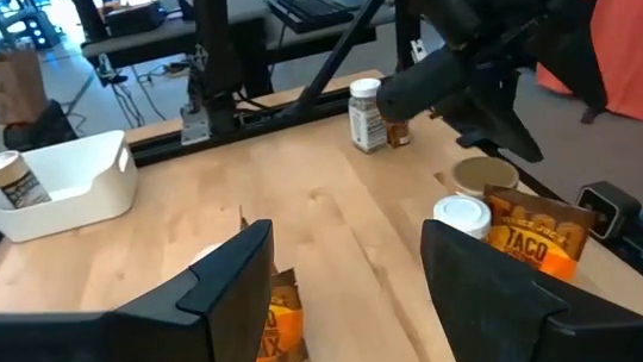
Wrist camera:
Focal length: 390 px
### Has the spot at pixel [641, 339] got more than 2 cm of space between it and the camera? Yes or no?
Yes

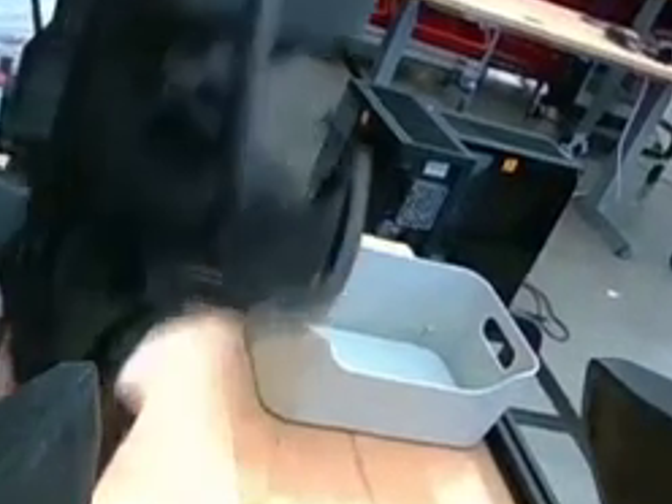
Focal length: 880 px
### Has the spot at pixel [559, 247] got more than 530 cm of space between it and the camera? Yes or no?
No

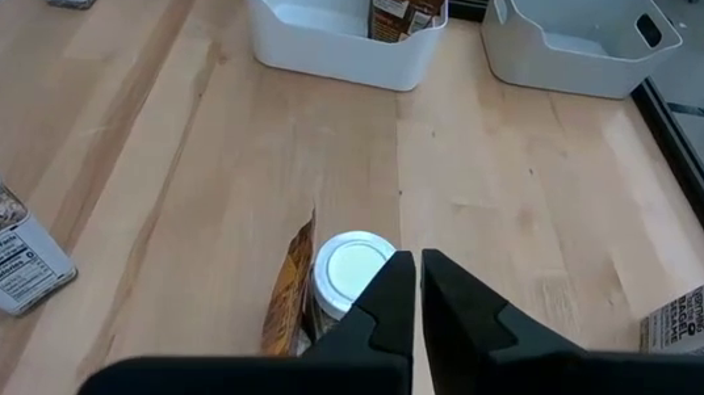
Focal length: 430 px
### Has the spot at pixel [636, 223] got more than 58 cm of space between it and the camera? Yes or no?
No

